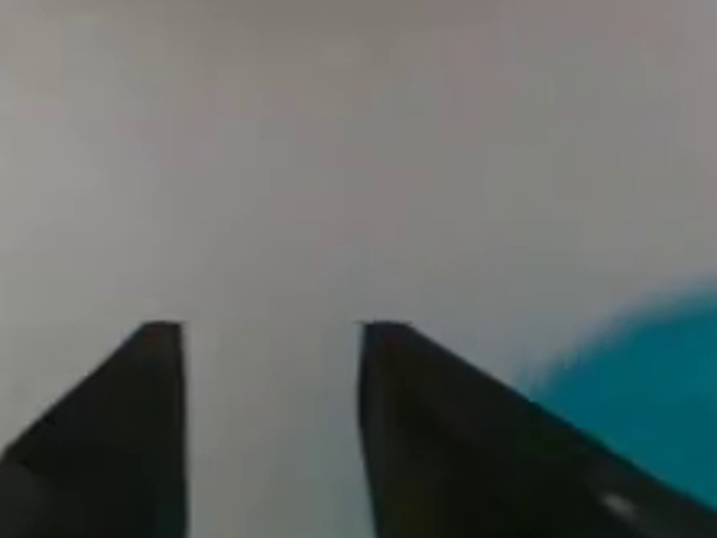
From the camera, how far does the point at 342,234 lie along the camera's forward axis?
219mm

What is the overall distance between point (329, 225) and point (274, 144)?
2.0 centimetres

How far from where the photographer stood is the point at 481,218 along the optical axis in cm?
22.9

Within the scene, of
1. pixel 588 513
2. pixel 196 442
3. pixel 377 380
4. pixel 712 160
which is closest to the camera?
pixel 588 513

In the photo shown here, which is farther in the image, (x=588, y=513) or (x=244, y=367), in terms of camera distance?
(x=244, y=367)

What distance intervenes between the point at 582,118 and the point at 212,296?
9.2 cm

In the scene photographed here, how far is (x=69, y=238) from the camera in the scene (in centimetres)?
20.1

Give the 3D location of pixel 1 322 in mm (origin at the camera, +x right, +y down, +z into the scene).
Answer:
(-68, 10, 195)

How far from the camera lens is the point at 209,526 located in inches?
8.00

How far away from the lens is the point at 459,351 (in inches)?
8.82

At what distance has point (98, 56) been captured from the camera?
0.207 metres

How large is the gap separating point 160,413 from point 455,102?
15.8 cm

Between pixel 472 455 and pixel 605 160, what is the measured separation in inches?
6.76

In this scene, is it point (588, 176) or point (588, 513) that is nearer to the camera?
point (588, 513)

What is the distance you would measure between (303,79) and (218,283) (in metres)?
0.047

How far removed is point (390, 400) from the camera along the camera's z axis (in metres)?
0.094

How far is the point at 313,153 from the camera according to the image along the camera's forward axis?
0.719 feet

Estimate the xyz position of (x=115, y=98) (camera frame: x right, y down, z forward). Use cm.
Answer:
(-4.9, -3.5, 20.7)

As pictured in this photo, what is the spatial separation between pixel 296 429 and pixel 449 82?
8.1cm

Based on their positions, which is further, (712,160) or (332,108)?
(712,160)

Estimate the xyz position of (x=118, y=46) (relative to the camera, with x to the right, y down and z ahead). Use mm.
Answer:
(-49, -46, 209)

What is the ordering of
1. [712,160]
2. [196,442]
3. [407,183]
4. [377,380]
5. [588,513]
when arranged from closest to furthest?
[588,513] → [377,380] → [196,442] → [407,183] → [712,160]

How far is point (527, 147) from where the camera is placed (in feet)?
0.771
